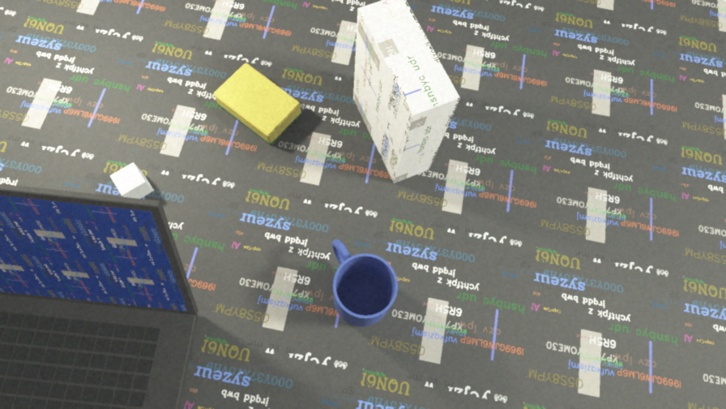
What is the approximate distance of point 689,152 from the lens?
29.79 inches

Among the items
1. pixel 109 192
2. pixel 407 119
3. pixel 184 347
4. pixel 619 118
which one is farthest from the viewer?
pixel 619 118

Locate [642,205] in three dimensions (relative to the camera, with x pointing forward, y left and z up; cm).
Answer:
(72.4, -40.6, -0.2)

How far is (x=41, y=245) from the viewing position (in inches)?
21.24

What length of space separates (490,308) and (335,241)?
232 millimetres

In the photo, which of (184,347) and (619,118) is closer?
(184,347)

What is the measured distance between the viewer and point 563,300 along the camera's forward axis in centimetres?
67.3

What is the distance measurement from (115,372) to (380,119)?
457 mm

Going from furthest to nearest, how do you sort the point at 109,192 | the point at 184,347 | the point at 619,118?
the point at 619,118 > the point at 109,192 > the point at 184,347

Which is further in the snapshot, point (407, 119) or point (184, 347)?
point (184, 347)

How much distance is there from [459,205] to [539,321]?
0.188m

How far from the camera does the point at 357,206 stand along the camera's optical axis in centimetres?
70.4

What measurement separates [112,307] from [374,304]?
33.5 cm

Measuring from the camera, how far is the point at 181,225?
2.243 feet

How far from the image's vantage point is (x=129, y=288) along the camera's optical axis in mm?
595

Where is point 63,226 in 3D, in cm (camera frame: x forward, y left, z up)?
(51.1, 30.7, -2.3)

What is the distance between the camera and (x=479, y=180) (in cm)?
72.6

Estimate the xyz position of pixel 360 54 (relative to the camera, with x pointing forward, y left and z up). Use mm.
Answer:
(636, 4, 191)

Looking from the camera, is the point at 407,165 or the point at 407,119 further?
the point at 407,165

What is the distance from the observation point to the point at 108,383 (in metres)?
0.602

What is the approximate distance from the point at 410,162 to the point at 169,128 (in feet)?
1.172

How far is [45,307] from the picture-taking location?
628mm

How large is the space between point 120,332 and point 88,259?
0.120 m
